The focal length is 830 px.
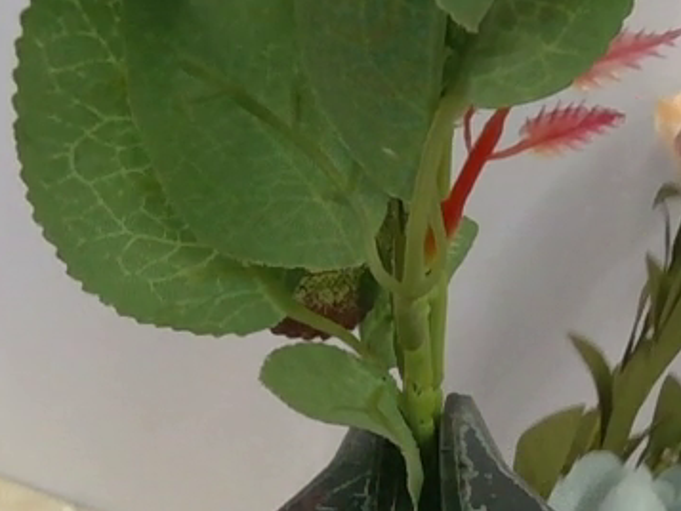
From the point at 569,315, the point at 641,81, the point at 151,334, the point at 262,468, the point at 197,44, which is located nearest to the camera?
the point at 197,44

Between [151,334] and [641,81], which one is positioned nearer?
[641,81]

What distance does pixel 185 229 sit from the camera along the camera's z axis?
98mm

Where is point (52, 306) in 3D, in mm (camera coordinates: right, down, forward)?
(-151, 28, 460)

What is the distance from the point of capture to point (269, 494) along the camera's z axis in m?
0.496

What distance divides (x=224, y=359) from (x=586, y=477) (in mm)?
261

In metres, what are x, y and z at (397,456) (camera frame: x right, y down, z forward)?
(0.008, 0.028, 0.112)

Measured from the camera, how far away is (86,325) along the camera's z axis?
460 millimetres

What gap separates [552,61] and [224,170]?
4.0cm

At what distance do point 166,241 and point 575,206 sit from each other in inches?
10.09

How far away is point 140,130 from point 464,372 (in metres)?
0.320

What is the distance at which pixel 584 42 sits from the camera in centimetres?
9.6

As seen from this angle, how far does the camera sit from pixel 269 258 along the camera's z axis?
100mm

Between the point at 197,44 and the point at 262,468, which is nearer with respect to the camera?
the point at 197,44

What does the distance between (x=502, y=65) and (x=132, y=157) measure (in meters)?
0.043

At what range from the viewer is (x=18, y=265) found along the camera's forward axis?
0.450 metres

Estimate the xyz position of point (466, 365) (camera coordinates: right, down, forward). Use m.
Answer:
(0.061, 0.053, 0.391)

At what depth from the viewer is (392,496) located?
0.098 meters

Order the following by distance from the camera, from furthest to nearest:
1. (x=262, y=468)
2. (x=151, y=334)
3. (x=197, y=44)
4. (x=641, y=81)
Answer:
(x=262, y=468) > (x=151, y=334) > (x=641, y=81) > (x=197, y=44)

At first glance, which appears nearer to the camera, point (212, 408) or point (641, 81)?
point (641, 81)

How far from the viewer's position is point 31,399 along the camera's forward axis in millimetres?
513

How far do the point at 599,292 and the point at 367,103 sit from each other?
0.273 meters

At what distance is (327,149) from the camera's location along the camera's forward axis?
0.100 m
